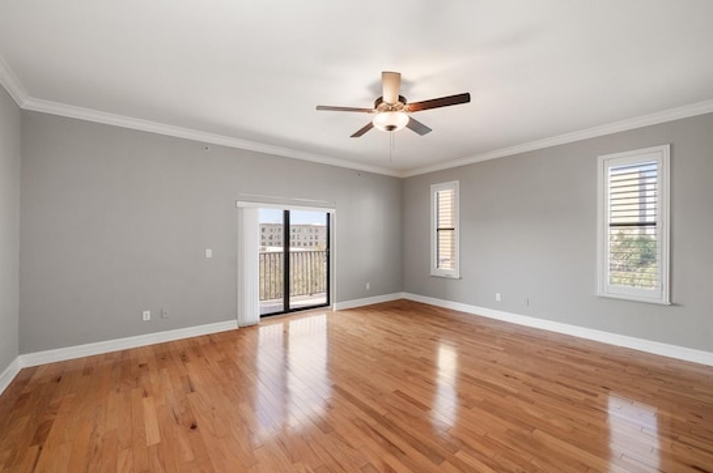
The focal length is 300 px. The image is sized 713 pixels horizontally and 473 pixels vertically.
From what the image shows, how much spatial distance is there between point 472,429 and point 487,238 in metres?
3.68

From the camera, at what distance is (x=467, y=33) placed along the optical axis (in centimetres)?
218

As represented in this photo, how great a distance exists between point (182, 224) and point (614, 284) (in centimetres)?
576

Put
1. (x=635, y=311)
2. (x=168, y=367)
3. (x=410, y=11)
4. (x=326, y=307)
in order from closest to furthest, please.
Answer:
(x=410, y=11)
(x=168, y=367)
(x=635, y=311)
(x=326, y=307)

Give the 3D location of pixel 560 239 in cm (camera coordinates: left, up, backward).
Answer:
(-296, -5, -448)

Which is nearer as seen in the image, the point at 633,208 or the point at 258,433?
the point at 258,433

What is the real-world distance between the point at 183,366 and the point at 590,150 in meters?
5.71

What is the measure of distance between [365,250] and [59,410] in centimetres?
471

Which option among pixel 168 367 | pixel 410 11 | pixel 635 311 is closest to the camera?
pixel 410 11

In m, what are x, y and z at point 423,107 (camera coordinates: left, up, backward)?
(-0.57, 1.11, -2.62)

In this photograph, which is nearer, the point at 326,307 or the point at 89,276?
the point at 89,276

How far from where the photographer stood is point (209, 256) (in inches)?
167

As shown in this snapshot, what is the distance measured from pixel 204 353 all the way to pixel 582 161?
5526mm

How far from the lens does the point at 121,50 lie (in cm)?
231

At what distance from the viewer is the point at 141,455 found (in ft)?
6.08

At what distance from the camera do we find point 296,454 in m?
1.90

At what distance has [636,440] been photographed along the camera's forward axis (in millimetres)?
2113

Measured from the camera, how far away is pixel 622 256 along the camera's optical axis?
13.0 ft

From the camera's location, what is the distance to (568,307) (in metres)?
4.39

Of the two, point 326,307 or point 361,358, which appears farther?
point 326,307

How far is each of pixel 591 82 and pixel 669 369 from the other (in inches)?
120

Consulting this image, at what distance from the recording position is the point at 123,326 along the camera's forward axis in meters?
3.56

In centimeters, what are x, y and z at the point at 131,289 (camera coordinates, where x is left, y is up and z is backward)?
(278, -65, -362)
